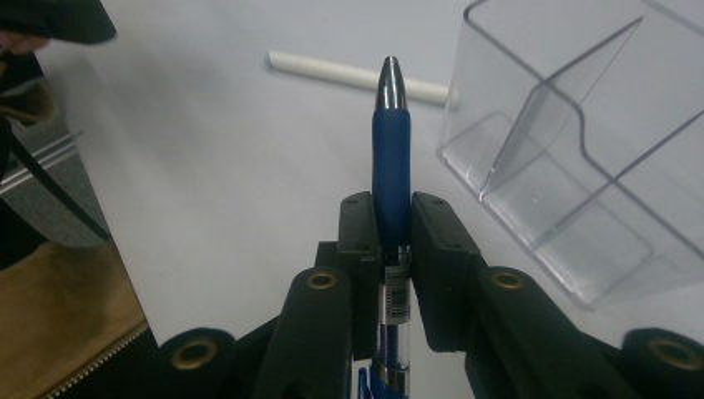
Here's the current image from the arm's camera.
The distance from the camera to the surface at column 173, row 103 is 27cm.
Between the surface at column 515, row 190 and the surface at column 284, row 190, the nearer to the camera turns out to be the surface at column 515, row 190.
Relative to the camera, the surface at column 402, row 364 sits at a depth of 9cm.
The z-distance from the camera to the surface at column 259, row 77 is 28cm.
